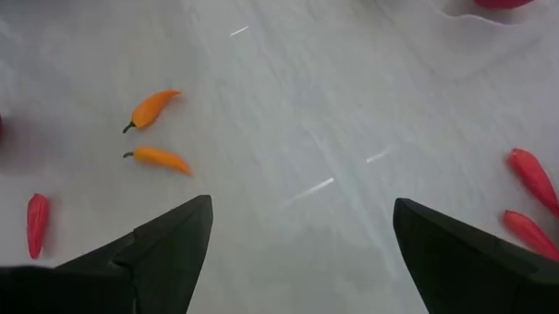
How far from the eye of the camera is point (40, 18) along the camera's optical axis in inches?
13.71

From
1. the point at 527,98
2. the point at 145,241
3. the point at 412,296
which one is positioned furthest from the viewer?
the point at 527,98

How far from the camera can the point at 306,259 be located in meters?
0.242

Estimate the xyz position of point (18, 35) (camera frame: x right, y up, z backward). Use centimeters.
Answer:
(-30.3, 14.1, -34.4)

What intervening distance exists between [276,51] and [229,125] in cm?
8.9

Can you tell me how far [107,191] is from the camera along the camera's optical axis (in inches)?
10.92

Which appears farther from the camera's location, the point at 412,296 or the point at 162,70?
the point at 162,70

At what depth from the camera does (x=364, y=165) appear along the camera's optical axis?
25.8cm

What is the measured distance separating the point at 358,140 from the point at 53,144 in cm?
29.9

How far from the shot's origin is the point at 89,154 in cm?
29.0

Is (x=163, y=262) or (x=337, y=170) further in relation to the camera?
(x=337, y=170)

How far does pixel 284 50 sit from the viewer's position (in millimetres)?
298

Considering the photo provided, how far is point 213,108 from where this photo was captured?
28.9 cm

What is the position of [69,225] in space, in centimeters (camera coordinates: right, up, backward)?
(-19.3, -6.3, -27.2)

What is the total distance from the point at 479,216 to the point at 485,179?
31mm

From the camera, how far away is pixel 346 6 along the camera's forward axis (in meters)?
0.304

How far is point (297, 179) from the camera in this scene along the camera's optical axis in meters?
0.261

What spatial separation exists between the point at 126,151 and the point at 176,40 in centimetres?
12.9

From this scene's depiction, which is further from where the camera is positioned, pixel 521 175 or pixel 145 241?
pixel 521 175

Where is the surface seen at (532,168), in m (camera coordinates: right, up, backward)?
(0.198, -0.009, -0.232)

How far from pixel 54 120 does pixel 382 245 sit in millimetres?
339

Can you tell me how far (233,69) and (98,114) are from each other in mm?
145

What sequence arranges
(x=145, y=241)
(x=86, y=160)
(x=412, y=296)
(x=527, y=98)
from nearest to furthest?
(x=145, y=241), (x=412, y=296), (x=527, y=98), (x=86, y=160)
